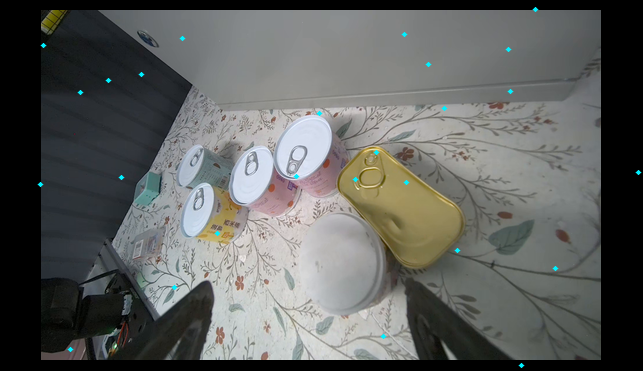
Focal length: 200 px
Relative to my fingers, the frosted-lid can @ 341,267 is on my right.
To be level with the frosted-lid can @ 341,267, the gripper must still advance 34 mm.
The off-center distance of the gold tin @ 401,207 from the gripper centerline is 74 mm to the right.
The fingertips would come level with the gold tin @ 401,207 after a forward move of 67 mm.
